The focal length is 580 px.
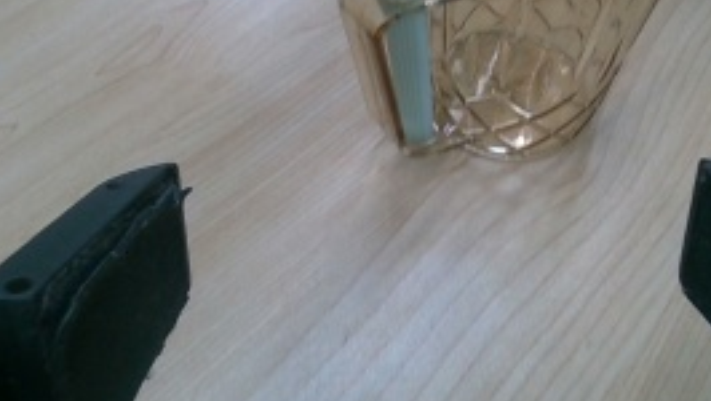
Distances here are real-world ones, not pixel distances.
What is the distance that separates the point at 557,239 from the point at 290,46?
13.9cm

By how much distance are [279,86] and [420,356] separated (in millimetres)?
125

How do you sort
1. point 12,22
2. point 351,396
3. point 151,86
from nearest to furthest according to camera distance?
point 351,396 < point 151,86 < point 12,22

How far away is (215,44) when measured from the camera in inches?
10.15

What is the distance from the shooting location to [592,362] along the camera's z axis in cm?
18.4

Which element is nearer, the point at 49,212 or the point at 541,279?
the point at 541,279

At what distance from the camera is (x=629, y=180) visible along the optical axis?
214 mm

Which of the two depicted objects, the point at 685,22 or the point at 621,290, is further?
the point at 685,22

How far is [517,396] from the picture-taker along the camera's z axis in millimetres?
180

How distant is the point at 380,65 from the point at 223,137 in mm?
94

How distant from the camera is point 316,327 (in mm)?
195

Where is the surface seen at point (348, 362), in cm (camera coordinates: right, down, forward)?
(-0.2, 5.1, 18.9)

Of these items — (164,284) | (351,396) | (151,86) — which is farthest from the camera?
(151,86)

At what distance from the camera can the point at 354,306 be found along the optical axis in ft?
0.647

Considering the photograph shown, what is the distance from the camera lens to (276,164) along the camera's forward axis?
226 mm

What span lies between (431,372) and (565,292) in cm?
5.3

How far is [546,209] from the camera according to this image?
0.690 feet

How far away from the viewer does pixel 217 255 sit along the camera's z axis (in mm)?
209

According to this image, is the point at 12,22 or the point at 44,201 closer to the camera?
the point at 44,201

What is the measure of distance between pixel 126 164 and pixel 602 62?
0.178 m

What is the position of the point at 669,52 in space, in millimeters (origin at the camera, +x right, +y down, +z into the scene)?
(137, -64, 242)

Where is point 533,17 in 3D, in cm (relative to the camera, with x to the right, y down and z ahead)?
(5.0, -5.1, 15.8)

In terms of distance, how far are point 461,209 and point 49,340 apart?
0.543ft
